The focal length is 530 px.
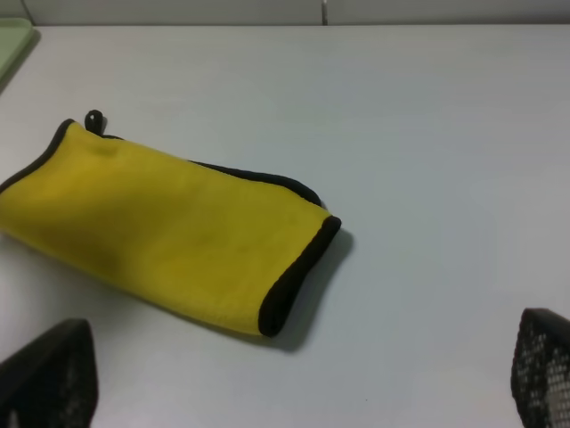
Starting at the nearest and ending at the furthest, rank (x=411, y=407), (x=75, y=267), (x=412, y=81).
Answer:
1. (x=411, y=407)
2. (x=75, y=267)
3. (x=412, y=81)

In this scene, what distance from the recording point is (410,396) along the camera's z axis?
0.330 metres

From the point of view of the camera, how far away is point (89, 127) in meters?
0.517

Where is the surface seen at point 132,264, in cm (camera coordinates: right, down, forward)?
(-11.3, 3.5, 40.4)

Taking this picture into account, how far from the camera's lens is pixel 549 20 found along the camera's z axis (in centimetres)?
56.1

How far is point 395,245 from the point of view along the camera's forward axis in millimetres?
402

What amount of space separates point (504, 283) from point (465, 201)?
77 millimetres

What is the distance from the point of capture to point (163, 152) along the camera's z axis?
0.474 meters

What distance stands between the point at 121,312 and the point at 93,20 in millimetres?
411

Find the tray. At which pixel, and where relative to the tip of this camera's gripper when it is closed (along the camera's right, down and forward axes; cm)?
[13, 40], offset (-31.8, -23.6, 51.1)

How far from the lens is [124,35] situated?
2.081 ft

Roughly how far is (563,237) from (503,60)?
0.217m

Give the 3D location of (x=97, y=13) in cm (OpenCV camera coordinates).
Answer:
(-21.9, -23.9, 63.9)

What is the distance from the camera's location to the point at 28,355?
9.9 cm

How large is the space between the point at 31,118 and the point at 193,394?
354 millimetres

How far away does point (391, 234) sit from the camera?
0.409 m

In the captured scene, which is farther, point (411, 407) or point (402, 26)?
point (402, 26)

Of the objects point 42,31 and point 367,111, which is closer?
point 367,111
